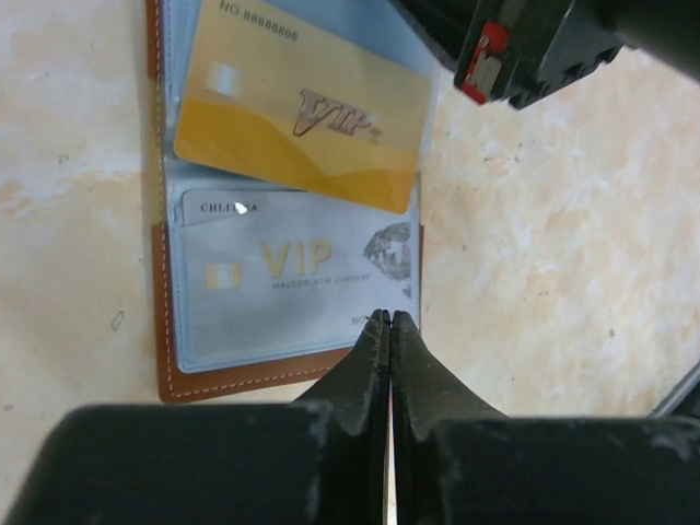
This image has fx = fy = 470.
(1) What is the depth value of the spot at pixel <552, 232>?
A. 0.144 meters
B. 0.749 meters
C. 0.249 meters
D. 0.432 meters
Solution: C
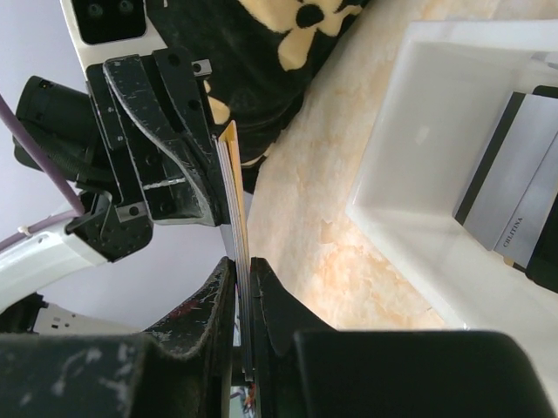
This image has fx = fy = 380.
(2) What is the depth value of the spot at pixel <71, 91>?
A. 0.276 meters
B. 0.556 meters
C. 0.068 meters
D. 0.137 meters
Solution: A
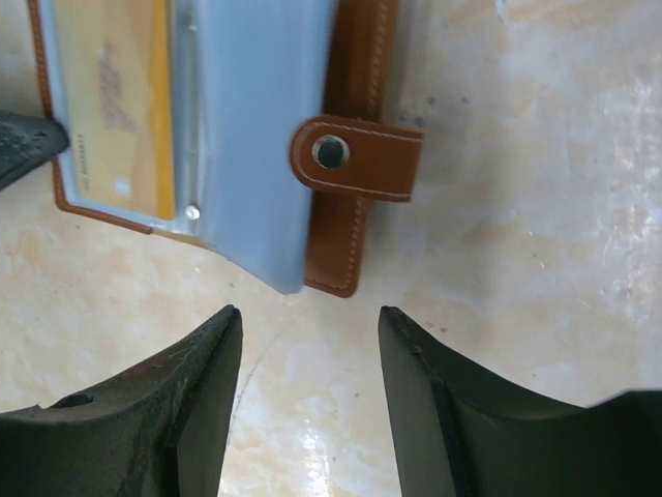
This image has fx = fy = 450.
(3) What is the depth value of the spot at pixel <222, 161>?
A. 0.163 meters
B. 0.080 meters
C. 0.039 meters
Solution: A
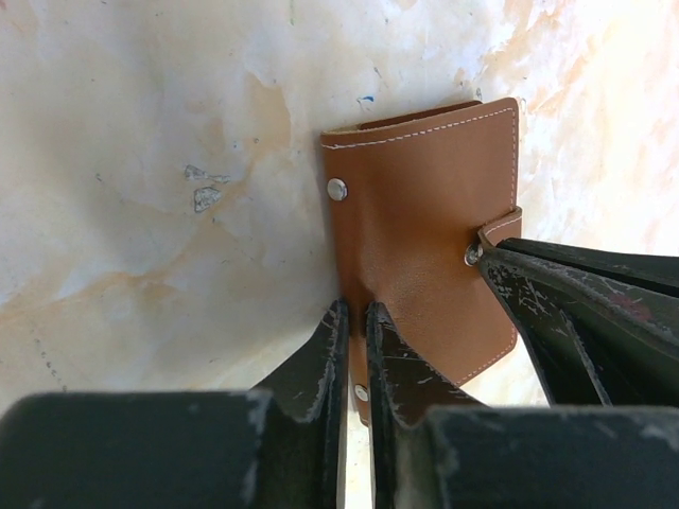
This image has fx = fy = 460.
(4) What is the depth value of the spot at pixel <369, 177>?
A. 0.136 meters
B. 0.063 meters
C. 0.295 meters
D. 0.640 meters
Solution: A
